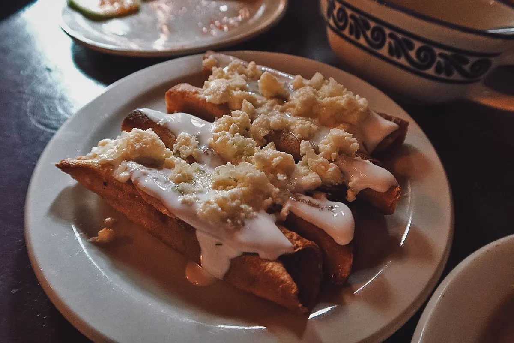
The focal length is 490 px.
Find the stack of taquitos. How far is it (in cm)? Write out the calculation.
Pixel: (244, 267)
Opposite edges: (62, 161), (350, 259)
Apparent size = sqrt((350 - 62)^2 + (259 - 161)^2) = 304 px
Actual size: about 15.5 cm
Depth = focal length * actual size / apparent size = 490 * 15.5 / 304 = 25.0 cm
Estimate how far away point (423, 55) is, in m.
0.31
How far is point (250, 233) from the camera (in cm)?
23.1
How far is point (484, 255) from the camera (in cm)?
18.7
